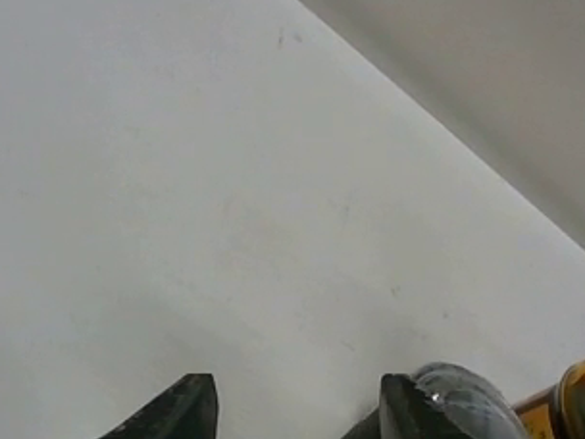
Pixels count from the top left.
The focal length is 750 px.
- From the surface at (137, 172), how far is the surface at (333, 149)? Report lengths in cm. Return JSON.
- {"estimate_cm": 16.0}
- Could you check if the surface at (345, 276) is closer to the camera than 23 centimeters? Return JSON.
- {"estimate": false}
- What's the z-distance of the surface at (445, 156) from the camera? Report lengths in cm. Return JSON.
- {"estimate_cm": 59.1}
